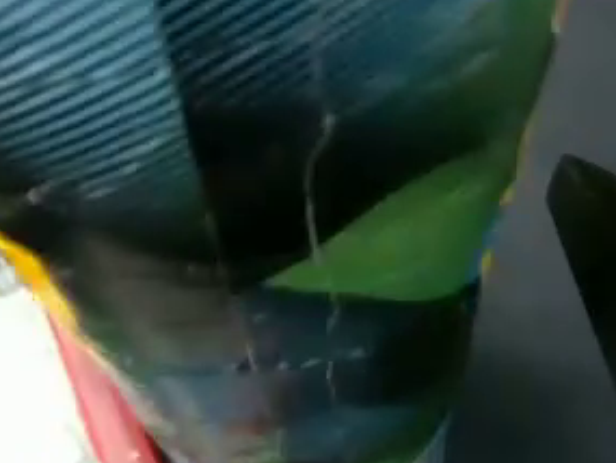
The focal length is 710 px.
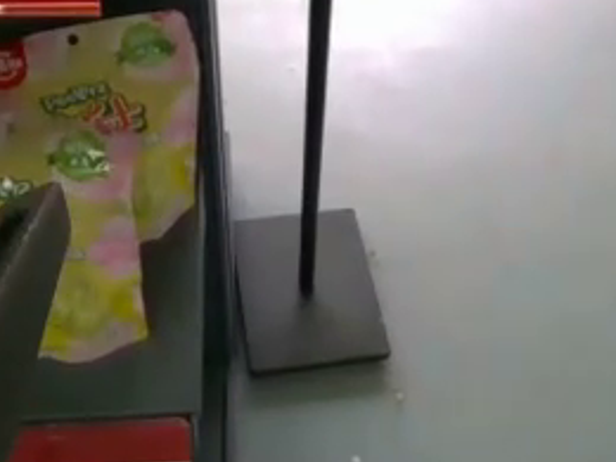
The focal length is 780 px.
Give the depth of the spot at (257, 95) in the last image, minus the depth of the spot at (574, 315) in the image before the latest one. 131.9 cm
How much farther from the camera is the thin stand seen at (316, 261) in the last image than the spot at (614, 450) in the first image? 106.9 cm
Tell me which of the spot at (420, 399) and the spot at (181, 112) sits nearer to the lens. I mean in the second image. the spot at (181, 112)
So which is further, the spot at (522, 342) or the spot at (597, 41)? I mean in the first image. the spot at (597, 41)
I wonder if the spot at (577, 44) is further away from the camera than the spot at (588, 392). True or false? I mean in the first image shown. true
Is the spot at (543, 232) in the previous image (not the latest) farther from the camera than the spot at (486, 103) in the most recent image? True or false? false
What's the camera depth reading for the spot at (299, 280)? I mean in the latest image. 120.8 cm
